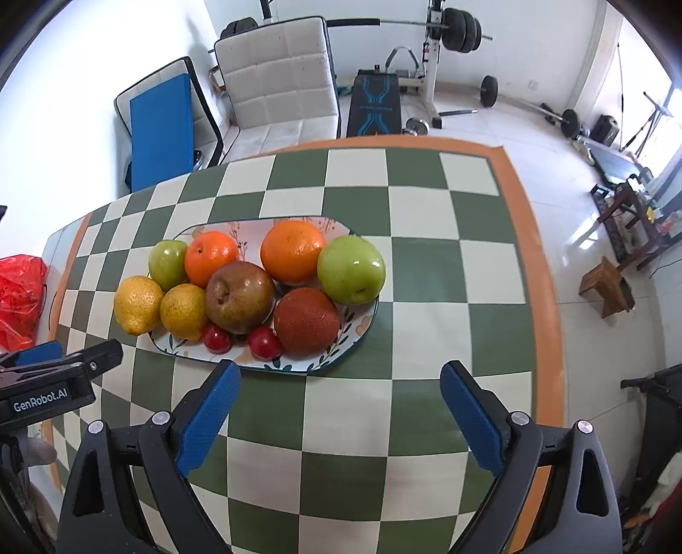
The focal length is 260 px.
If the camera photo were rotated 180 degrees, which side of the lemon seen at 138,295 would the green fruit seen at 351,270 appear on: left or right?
Left.
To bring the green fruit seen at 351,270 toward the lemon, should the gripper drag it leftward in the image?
Yes.
